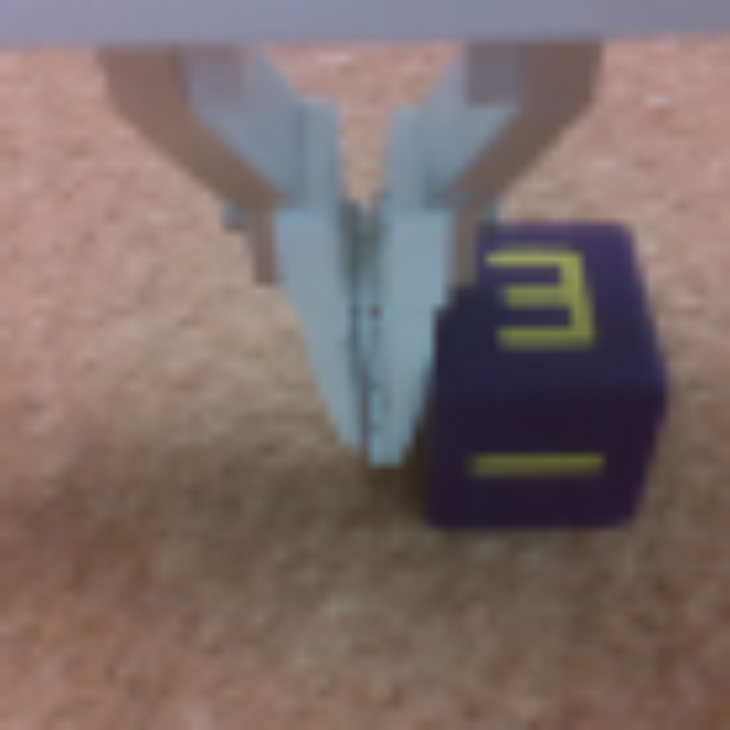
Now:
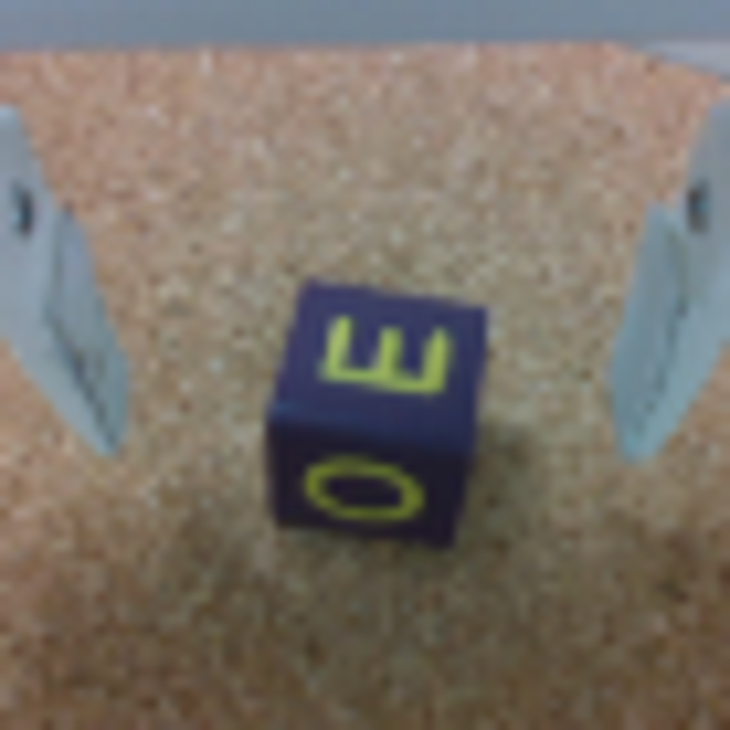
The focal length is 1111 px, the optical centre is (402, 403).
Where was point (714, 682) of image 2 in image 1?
out of view
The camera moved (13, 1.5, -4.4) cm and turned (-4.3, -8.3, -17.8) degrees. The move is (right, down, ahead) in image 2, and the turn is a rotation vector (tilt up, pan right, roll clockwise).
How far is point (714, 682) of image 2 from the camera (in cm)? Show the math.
Same point in image 1: out of view, so can't triangulate
Depth by eye ~ 20.2 cm
